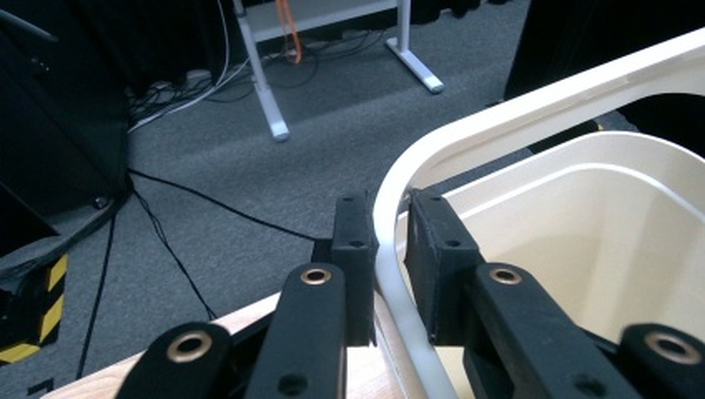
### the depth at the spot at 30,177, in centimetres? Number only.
115.7

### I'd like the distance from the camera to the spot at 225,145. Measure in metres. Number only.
1.538

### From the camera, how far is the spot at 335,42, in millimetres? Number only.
1985

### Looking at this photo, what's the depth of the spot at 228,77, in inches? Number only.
69.8

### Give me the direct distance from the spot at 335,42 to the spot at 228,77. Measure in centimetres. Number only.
61.6

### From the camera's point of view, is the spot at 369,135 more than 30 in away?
yes

